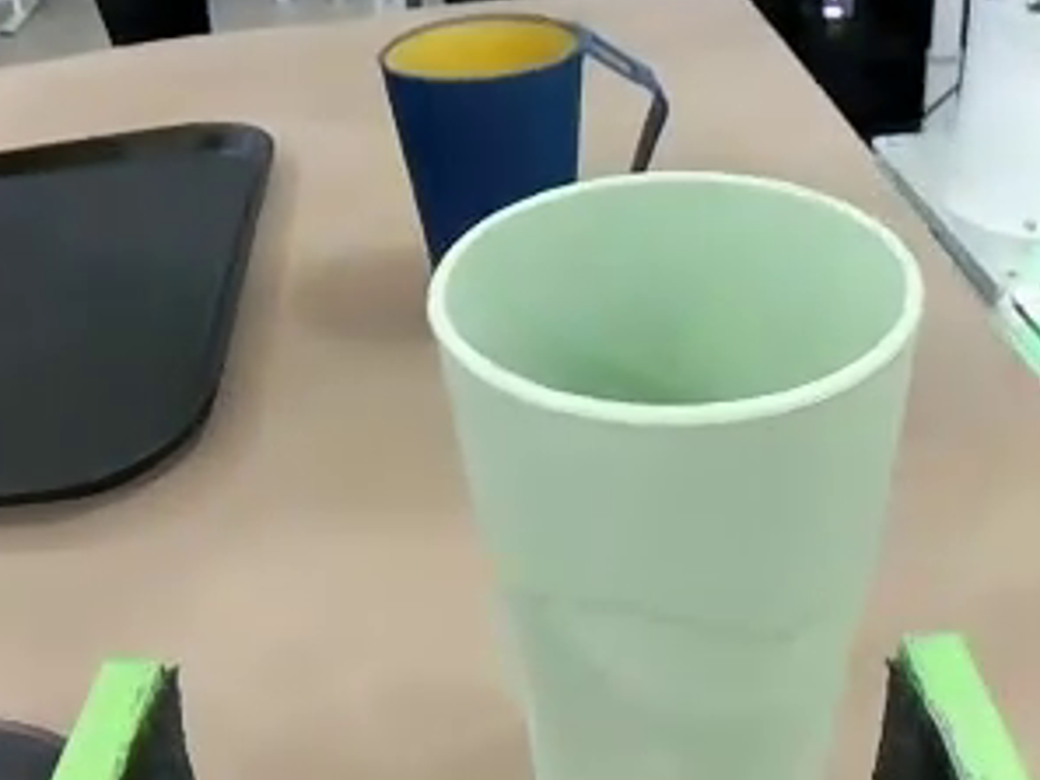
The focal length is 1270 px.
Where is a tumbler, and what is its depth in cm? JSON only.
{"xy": [677, 522], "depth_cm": 20.2}
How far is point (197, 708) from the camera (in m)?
0.35
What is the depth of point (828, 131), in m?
0.68
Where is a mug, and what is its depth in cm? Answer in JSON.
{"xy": [484, 124], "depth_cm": 45.3}
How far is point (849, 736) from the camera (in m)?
0.33
